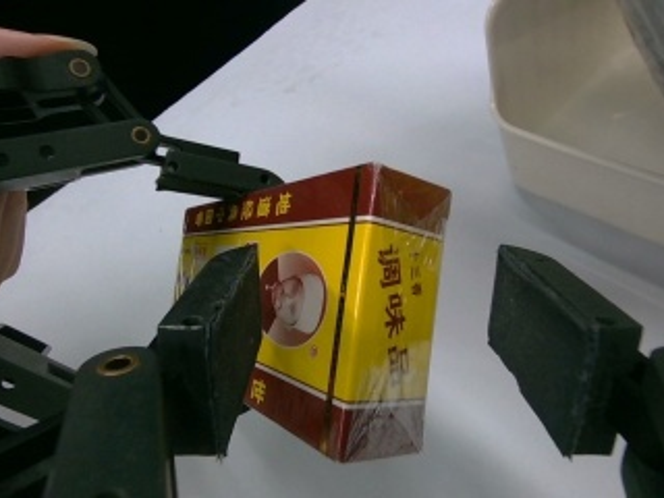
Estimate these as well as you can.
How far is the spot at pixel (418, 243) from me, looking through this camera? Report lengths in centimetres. 10.3 cm
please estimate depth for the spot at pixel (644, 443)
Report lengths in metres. 0.062 m
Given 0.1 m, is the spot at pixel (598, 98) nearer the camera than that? no
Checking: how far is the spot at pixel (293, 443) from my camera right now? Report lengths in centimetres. 20.2 cm
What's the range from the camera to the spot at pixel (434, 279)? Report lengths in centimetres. 10.6 cm
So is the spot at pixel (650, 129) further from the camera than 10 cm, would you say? yes
